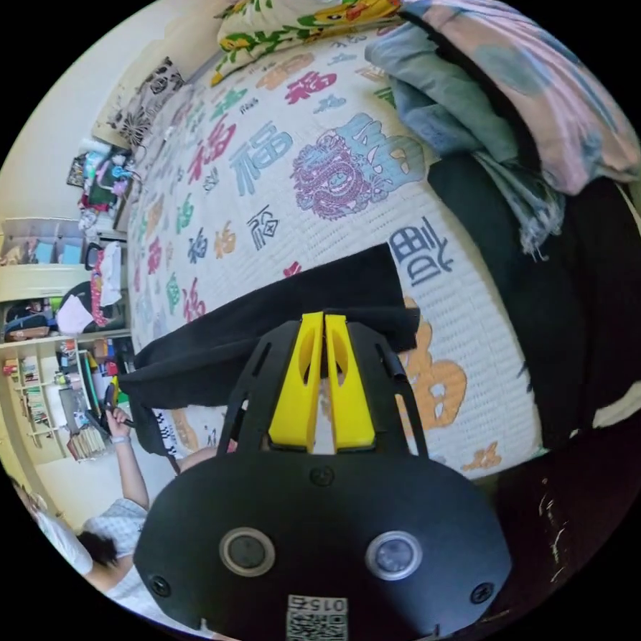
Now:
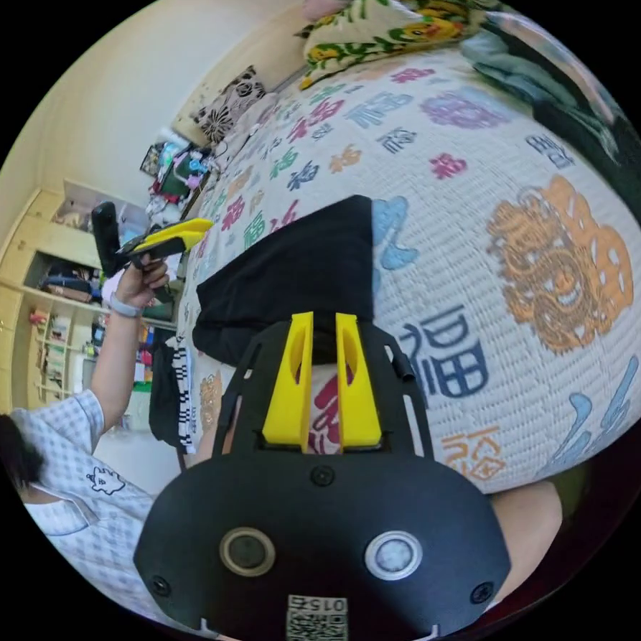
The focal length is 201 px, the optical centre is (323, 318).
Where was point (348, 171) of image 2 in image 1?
[227, 261]
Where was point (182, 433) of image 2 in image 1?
[167, 446]
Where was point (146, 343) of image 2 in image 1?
[109, 356]
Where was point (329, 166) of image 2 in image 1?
[215, 245]
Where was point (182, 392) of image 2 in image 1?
[157, 415]
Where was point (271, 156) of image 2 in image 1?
[176, 196]
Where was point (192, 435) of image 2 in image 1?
[175, 446]
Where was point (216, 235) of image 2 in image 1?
[145, 274]
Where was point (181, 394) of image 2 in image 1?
[157, 416]
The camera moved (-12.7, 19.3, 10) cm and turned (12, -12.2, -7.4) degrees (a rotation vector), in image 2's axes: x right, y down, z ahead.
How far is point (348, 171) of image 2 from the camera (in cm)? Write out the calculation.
In image 1: (227, 261)
Lens distortion: too large to triangulate
Estimated depth ≈ 27.6 cm
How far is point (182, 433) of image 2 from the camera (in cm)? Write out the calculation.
In image 1: (167, 446)
Lens distortion: too large to triangulate
Estimated depth ≈ 47.1 cm
